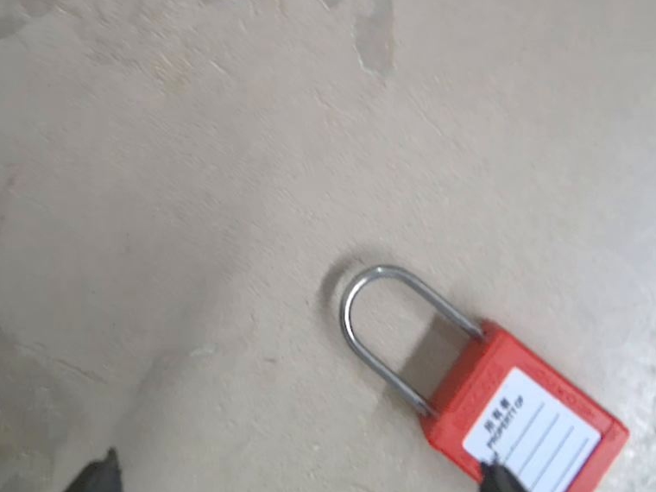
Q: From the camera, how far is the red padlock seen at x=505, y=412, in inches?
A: The red padlock seen at x=505, y=412 is at a depth of 6.6 in.
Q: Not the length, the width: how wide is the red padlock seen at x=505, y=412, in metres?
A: The red padlock seen at x=505, y=412 has a width of 0.038 m.
